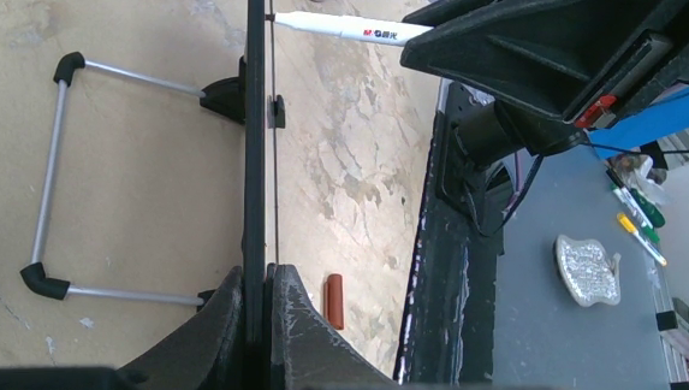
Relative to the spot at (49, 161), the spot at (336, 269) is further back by 5.2 inches.
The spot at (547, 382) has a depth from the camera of 22.2 inches.
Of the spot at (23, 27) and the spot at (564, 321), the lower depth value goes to the spot at (23, 27).
